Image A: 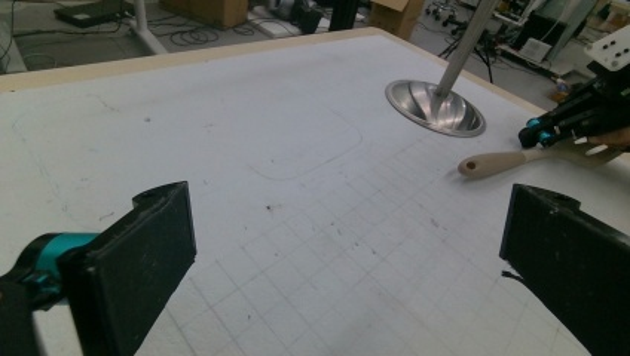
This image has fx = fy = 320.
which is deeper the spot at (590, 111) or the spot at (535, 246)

The spot at (590, 111).

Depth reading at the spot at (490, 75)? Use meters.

About 2.596 m.

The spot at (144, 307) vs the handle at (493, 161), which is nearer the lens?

The spot at (144, 307).

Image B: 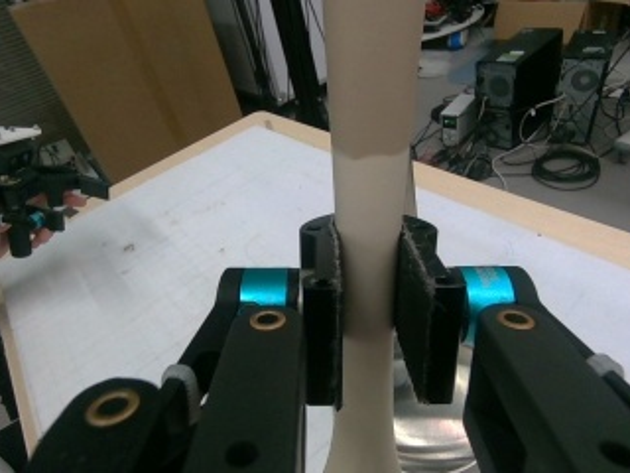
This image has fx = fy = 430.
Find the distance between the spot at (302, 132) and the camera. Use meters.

About 0.817 m.

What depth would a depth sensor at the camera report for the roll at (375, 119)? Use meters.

About 0.077 m.

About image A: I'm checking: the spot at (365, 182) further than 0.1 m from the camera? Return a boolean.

True

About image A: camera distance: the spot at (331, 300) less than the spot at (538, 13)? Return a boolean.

True

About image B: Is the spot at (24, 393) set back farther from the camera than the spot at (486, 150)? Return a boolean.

False

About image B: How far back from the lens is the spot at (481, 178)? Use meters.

About 1.657 m.

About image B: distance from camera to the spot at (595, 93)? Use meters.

About 1.512 m.

